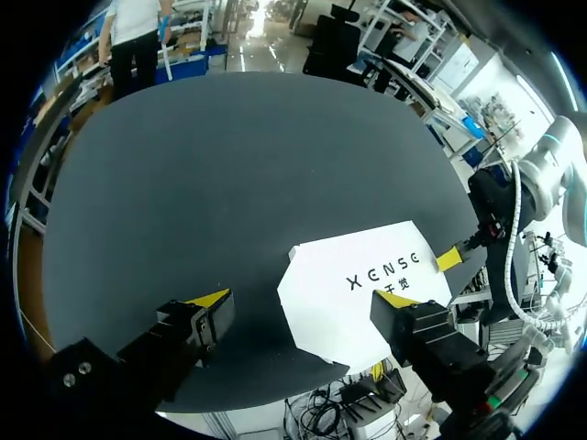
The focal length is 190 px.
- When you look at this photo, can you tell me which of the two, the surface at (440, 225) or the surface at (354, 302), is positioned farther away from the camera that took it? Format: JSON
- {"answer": "surface at (440, 225)"}
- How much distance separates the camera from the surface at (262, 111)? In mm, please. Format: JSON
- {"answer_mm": 339}
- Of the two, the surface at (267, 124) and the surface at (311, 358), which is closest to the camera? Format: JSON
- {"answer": "surface at (311, 358)"}
